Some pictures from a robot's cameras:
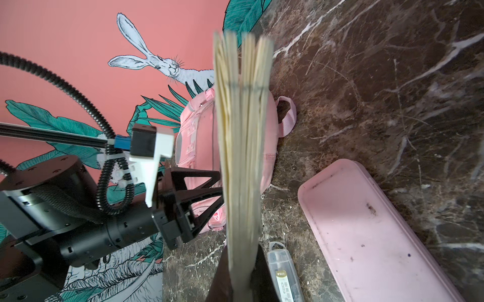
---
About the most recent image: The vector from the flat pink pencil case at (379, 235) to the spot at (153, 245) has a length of 909 millimeters.
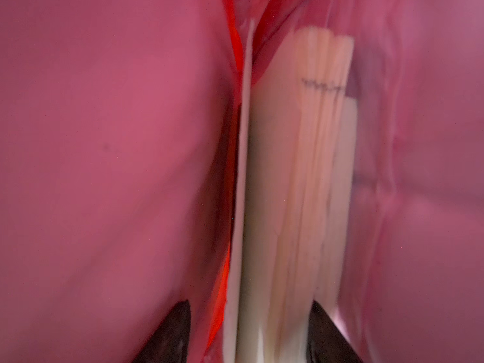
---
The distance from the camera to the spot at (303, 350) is 78 millimeters.
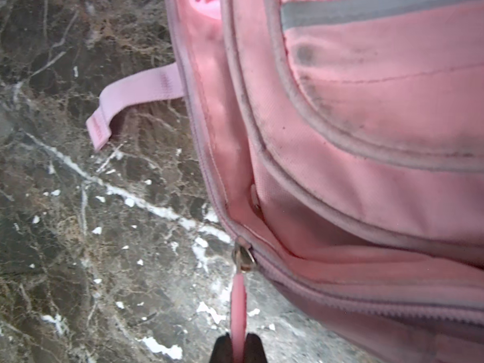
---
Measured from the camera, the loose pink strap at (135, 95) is 198 millimeters away.
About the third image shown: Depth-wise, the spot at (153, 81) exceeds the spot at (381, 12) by 93 millimeters.
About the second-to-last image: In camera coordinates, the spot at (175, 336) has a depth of 73 millimeters.
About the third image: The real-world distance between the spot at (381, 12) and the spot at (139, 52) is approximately 170 millimeters.
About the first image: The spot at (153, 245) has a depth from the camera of 813 millimeters.
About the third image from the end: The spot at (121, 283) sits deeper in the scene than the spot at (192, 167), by 208 millimeters.
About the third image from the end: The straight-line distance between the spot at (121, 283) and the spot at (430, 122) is 1004 millimeters.
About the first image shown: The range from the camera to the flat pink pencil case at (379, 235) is 169 millimeters.
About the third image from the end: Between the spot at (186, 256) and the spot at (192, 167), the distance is 313 millimeters.
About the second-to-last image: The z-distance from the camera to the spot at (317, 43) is 68 millimeters.
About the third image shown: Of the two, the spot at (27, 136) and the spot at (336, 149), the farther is the spot at (27, 136).
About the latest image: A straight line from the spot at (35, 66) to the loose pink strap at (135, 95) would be 125 millimeters long.
